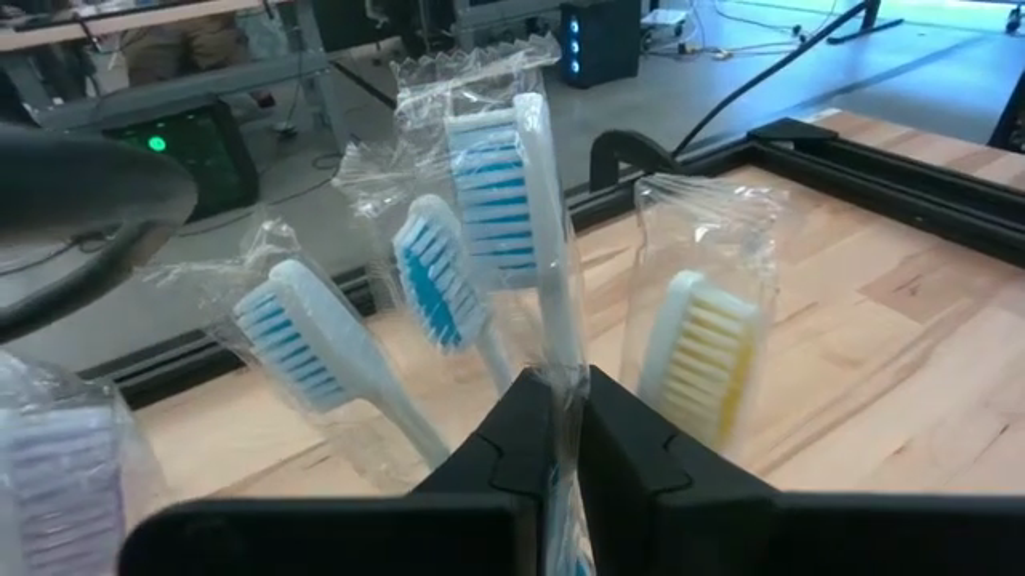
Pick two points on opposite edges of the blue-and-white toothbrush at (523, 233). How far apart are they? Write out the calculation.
Real size ~ 1.6 cm
Opposite edges: (467, 243), (564, 227)
Size in the image = sqrt((564 - 467)**2 + (243 - 227)**2) = 98 px
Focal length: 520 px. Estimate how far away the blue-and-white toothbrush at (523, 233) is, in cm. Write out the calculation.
Distance = focal length * real size / size in the image = 520 * 1.6 / 98 = 8.5 cm
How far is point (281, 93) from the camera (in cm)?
297.9
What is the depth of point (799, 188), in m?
0.47
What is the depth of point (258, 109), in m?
2.92
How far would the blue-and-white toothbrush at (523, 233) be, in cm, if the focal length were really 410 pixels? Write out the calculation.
Distance = focal length * real size / size in the image = 410 * 1.6 / 98 = 6.7 cm
